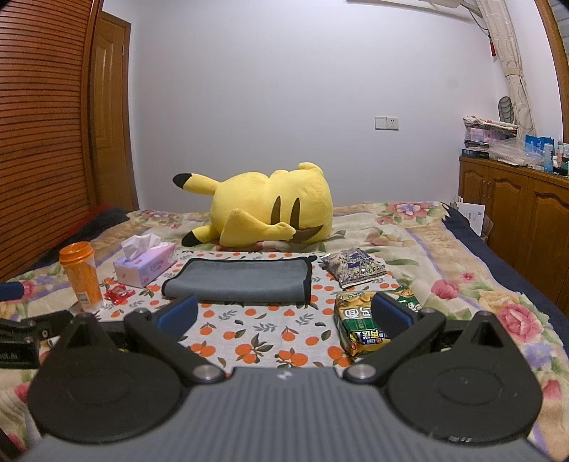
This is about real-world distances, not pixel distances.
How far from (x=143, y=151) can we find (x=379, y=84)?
6.340ft

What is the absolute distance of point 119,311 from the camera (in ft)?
1.468

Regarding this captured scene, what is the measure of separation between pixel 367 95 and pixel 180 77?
1425mm

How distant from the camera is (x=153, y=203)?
2058 millimetres

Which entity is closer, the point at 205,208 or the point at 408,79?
the point at 408,79

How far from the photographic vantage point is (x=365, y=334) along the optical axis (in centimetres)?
34.0

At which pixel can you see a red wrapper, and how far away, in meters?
(119, 295), 0.493 meters

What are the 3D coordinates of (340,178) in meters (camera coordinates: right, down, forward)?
(0.388, -0.391, 1.826)

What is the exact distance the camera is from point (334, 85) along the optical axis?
63.53 inches

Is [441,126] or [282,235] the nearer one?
[282,235]

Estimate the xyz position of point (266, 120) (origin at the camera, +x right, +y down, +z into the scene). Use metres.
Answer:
(-0.139, -0.805, 1.751)

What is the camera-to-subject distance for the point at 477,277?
53.1cm

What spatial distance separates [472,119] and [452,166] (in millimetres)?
412

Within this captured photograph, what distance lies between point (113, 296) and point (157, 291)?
0.108m

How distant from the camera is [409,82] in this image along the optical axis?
1524 millimetres

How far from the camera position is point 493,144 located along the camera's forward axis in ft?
4.020

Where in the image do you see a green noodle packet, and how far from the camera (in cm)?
[359,323], 35.8 cm

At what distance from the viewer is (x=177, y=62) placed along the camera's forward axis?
5.397 ft

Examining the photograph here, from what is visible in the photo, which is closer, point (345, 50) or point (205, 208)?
point (345, 50)
